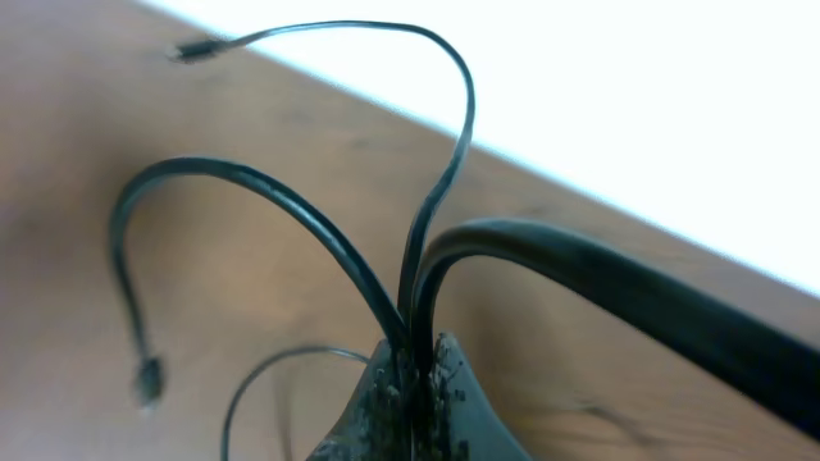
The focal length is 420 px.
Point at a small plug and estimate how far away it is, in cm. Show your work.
Location: (149, 384)
Edge pixels: (149, 360), (149, 407)
Size in the image = 407 - 360 = 47 px
Real size: about 3.7 cm
Depth = focal length * real size / size in the image = 420 * 3.7 / 47 = 33.1 cm
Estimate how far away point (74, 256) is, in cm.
37.2
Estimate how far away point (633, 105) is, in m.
0.480
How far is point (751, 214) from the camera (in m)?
0.534
